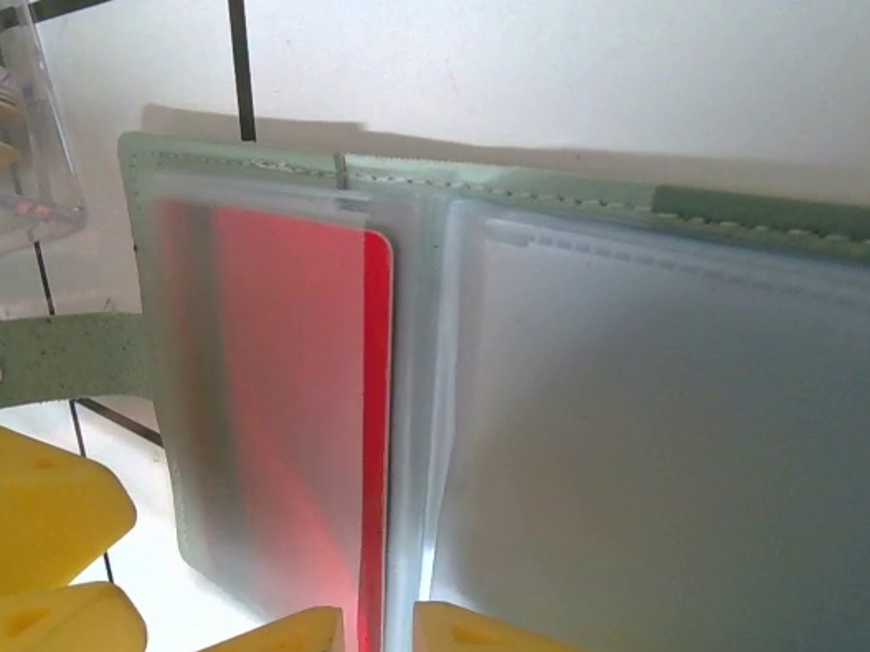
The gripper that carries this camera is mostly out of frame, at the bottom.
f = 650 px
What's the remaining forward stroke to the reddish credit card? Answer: 3.5 centimetres
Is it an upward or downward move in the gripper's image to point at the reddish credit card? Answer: up
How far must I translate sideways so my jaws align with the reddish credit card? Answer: left 1.3 centimetres
